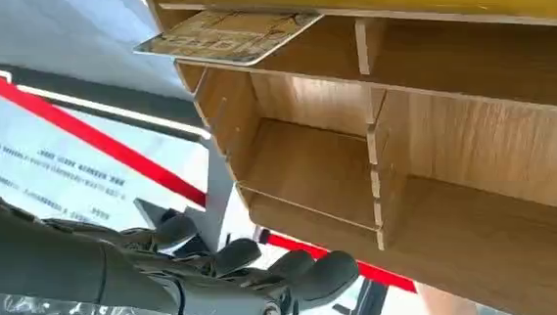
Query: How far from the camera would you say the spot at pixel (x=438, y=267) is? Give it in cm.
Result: Approximately 24.1 centimetres
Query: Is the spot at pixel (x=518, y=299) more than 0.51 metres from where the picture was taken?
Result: No
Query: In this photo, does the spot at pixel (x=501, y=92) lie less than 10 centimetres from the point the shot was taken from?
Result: No
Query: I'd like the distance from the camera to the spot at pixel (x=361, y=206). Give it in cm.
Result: Approximately 24.7 centimetres
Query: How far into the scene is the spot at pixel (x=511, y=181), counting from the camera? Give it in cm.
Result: Approximately 23.3 centimetres
